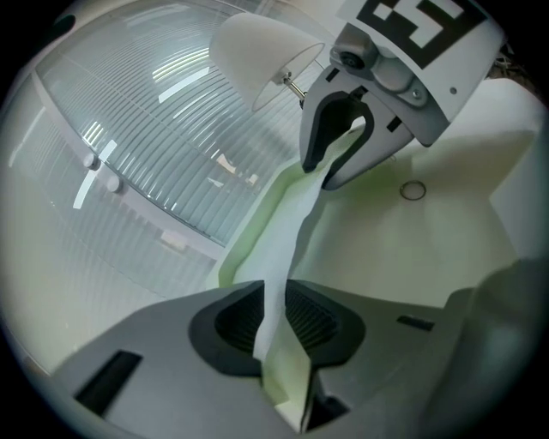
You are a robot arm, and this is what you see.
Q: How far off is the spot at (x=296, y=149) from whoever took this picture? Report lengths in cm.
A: 37.8 cm
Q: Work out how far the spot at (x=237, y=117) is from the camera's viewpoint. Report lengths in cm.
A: 28.1 cm
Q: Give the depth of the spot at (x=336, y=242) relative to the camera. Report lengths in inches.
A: 5.4 in
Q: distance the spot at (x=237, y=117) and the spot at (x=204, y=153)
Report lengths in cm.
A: 13.7 cm
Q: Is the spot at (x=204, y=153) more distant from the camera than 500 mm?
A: no
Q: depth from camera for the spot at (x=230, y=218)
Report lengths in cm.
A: 28.9 cm
